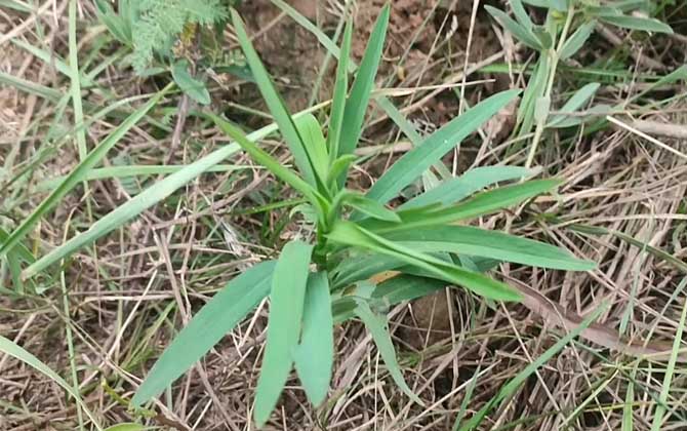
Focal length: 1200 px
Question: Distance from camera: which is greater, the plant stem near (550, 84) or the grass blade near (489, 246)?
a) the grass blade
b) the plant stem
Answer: b) the plant stem

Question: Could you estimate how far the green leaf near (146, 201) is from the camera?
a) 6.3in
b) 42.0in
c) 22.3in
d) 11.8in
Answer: c) 22.3in

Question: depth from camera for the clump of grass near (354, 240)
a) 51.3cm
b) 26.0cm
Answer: a) 51.3cm

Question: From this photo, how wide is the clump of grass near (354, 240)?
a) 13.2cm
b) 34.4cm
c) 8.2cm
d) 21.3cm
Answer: d) 21.3cm

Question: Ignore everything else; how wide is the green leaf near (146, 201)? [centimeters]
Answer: 0.7cm

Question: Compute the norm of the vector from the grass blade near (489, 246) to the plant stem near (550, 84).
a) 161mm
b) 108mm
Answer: a) 161mm

